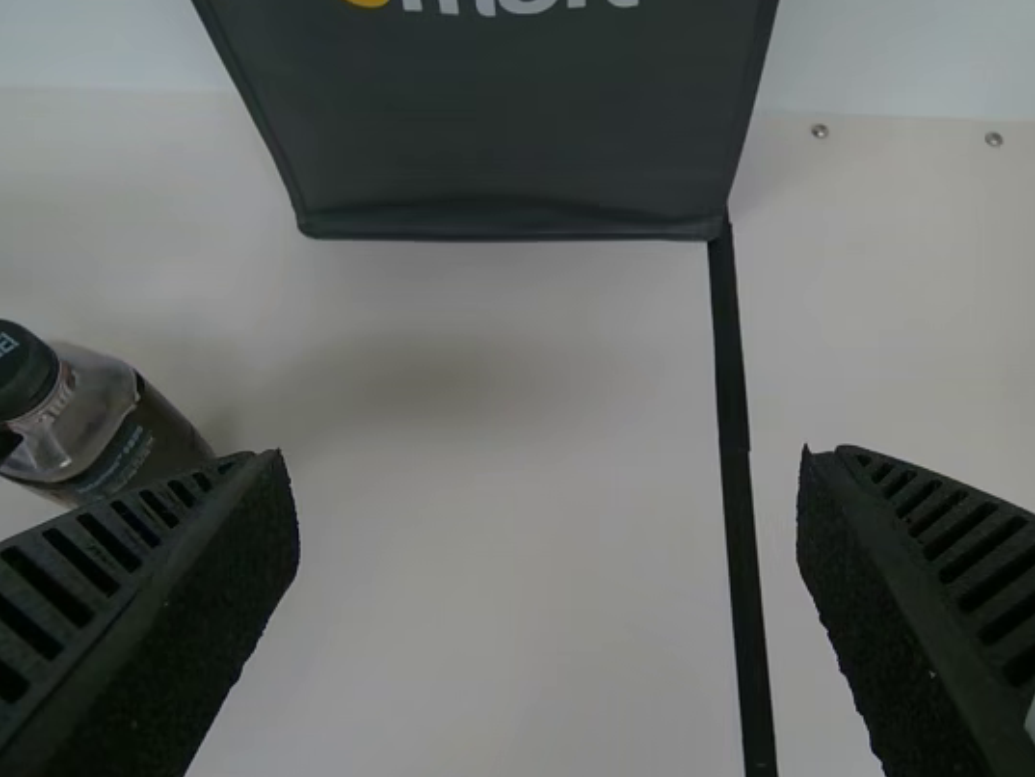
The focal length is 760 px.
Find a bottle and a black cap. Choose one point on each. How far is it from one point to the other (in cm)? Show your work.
Bottle: at (101, 432), depth ≈ 33.5 cm
Black cap: at (18, 363), depth ≈ 30.0 cm
Difference across the image ≈ 3.0 cm
Depth difference = 33.5 - 30.0 = 3.5 cm
Total distance = √(difference across the image² + depth difference²) = √(3.0² + 3.5²) = 4.6 cm
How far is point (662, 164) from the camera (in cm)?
47.5
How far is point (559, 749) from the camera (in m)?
0.395
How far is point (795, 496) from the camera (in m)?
0.456
